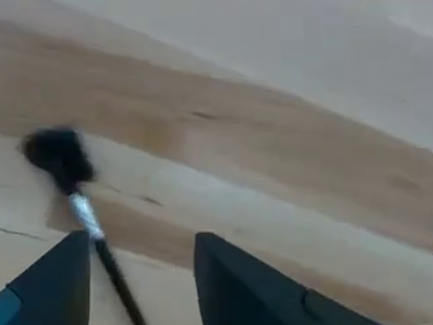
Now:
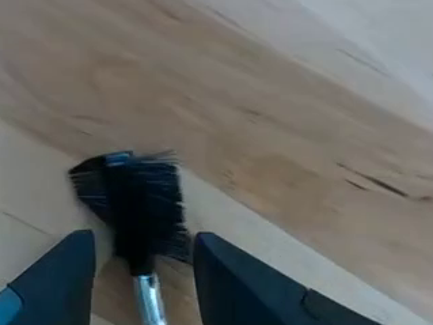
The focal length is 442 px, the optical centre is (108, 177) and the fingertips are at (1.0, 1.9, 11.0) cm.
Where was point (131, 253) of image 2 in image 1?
[66, 187]
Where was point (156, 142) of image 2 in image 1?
[64, 119]
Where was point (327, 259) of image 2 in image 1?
[191, 168]
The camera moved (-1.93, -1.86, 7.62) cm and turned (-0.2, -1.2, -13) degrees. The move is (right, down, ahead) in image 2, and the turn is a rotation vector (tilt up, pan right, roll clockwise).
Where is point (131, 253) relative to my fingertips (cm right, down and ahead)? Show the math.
Same point in image 1: (66, 187)
Lens distortion: small
Corrected for the turn = (66, 187) rotated by (0.2, 1.2, 13) degrees = (74, 177)
Parallax in y = 177 - 253 = -76 px
Pixels from centre = 177 - 177 = 0 px
Depth = (focal length * move down - pixels from centre * move ahead) / parallax = (442 * (-1.86) - 0 * 7.62) / (-76) = (-822.12 - 0) / (-76) = -822.12 / (-76) = 10.8 cm
Right of the camera = (x - centre x) * depth / focal length = (131 - 108) * 10.8 / 442 = 0.6 cm
Down from the camera = (y - centre y) * depth / focal length = (253 - 177) * 10.8 / 442 = 1.9 cm
Offset = (right, down, depth) - fingertips = (0.6, 1.9, 10.8) - (1.0, 1.9, 11.0) = (-0.4, 0.0, -0.2) cm
Between the fingers? yes
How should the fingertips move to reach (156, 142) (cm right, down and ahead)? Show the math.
Same point in image 1: (64, 119)
Lens distortion: small
Corrected for the turn = (64, 119) rotated by (0.2, 1.2, 13) degrees = (88, 110)
Parallax in x = 88 - 156 = -68 px
Pixels from centre = 88 - 108 = -20 px
Depth = (focal length * move right - pixels from centre * move ahead) / parallax = (442 * (-1.93) - (-20) * 7.62) / (-68) = (-853.06 - (-152.4)) / (-68) = -700.66 / (-68) = 10.3 cm
Right of the camera = (x - centre x) * depth / focal length = (156 - 108) * 10.3 / 442 = 1.1 cm
Down from the camera = (y - centre y) * depth / focal length = (142 - 177) * 10.3 / 442 = -0.8 cm
Offset = (right, down, depth) - fingertips = (1.1, -0.8, 10.3) - (1.0, 1.9, 11.0) = (0.1, -2.7, -0.7) cm
Between the fingers? no
